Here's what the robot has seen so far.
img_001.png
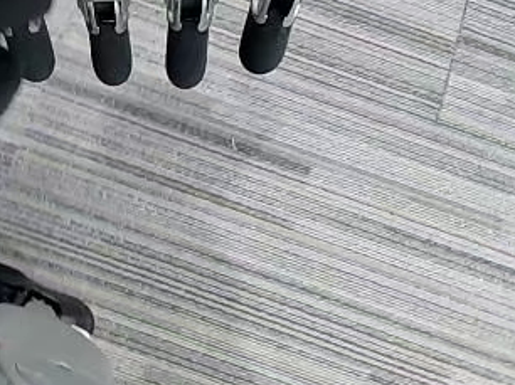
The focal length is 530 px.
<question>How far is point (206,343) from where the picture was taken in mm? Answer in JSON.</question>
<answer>{"estimate_mm": 576}</answer>
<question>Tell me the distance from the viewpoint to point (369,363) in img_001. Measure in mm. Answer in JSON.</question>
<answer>{"estimate_mm": 620}</answer>
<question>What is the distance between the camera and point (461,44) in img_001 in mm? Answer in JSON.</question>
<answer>{"estimate_mm": 713}</answer>
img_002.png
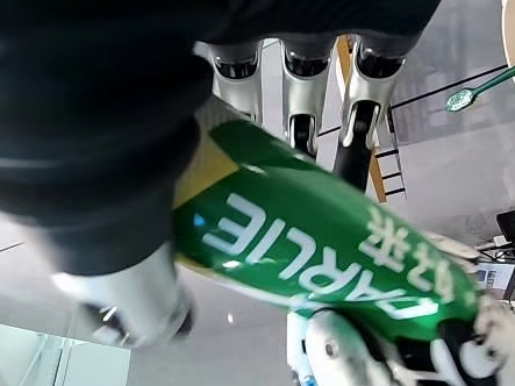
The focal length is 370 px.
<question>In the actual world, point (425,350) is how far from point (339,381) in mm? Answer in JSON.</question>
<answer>{"estimate_mm": 38}</answer>
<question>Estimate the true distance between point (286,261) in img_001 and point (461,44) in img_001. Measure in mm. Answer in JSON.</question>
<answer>{"estimate_mm": 344}</answer>
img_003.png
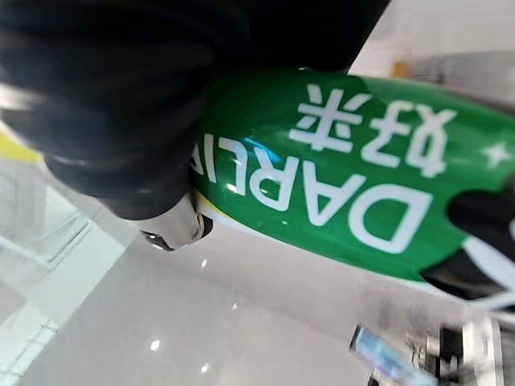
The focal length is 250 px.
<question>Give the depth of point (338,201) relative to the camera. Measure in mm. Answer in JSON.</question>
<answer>{"estimate_mm": 80}</answer>
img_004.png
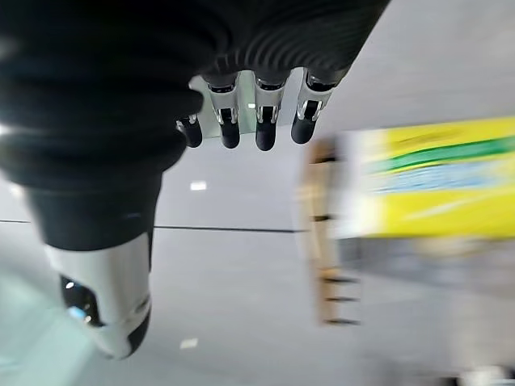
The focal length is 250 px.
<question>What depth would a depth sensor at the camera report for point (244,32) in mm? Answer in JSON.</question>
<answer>{"estimate_mm": 78}</answer>
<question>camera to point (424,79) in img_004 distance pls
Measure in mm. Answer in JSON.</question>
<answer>{"estimate_mm": 313}</answer>
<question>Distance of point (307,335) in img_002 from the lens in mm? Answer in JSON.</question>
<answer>{"estimate_mm": 157}</answer>
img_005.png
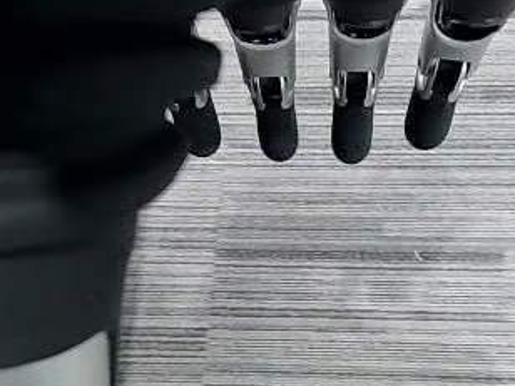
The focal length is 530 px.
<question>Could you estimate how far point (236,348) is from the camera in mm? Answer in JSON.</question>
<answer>{"estimate_mm": 563}</answer>
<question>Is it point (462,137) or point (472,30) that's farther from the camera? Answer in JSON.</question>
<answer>{"estimate": "point (462,137)"}</answer>
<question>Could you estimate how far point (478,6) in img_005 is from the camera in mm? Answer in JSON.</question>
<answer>{"estimate_mm": 99}</answer>
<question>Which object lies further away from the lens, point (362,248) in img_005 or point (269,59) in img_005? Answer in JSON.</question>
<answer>{"estimate": "point (362,248) in img_005"}</answer>
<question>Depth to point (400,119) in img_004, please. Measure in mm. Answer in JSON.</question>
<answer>{"estimate_mm": 344}</answer>
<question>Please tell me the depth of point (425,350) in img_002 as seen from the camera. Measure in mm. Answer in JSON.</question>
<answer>{"estimate_mm": 147}</answer>
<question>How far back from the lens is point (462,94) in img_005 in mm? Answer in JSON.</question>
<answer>{"estimate_mm": 636}</answer>
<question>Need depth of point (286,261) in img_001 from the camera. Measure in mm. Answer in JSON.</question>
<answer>{"estimate_mm": 612}</answer>
